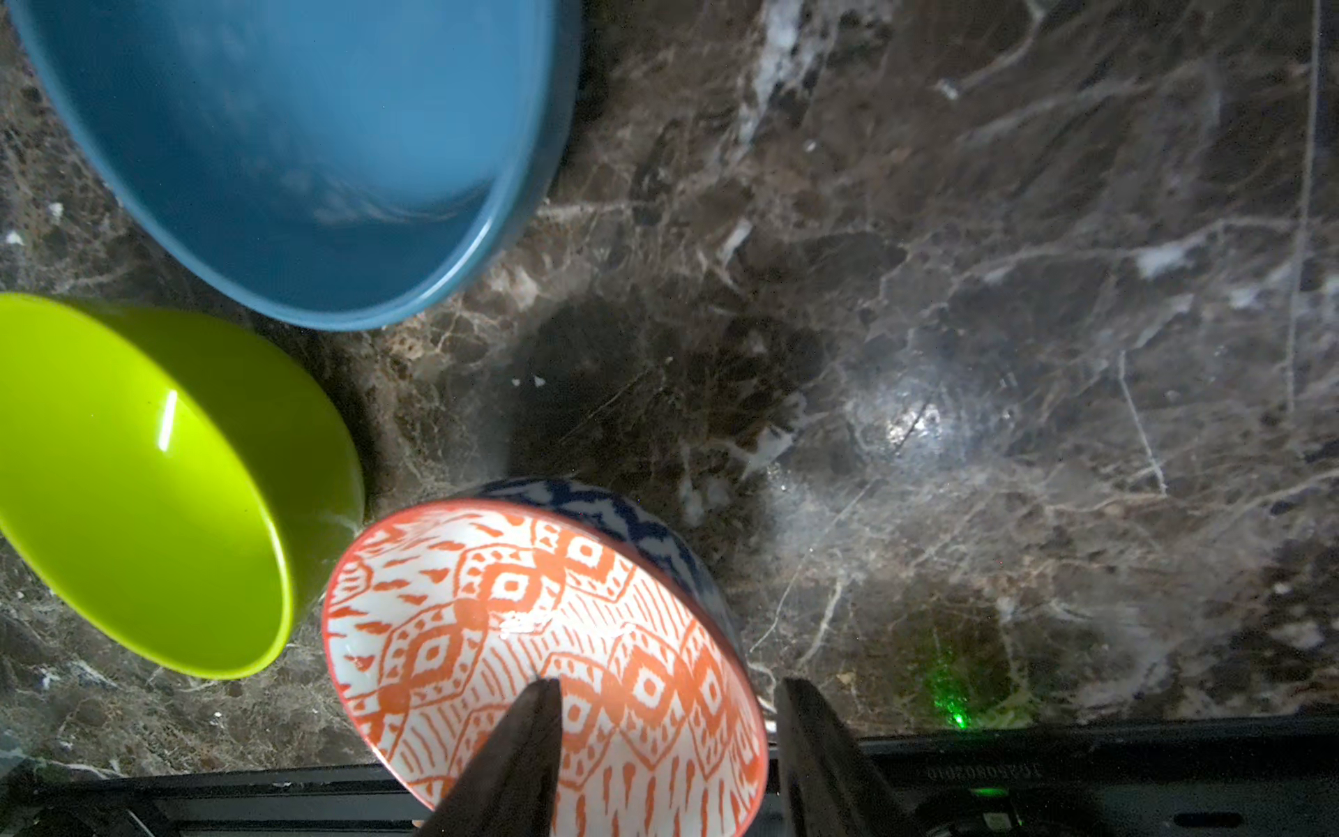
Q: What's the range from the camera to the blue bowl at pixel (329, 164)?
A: Around 12.8 centimeters.
